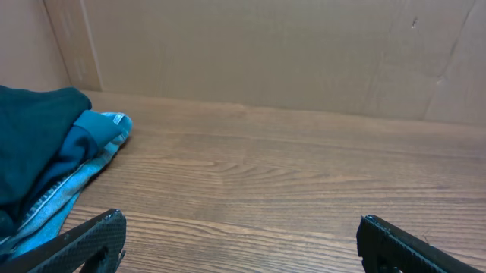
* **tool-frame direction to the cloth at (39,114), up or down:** down
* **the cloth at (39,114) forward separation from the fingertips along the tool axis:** 7.7 inches
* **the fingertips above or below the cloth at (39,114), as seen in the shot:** below
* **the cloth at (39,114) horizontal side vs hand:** left
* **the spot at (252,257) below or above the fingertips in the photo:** below
